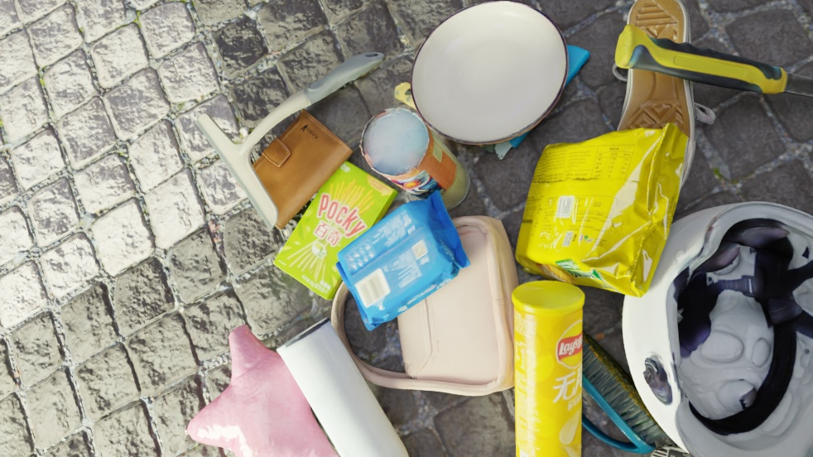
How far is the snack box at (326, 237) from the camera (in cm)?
93.3
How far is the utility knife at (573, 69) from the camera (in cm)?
91.1
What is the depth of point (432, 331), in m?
0.82
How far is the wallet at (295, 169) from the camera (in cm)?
95.2
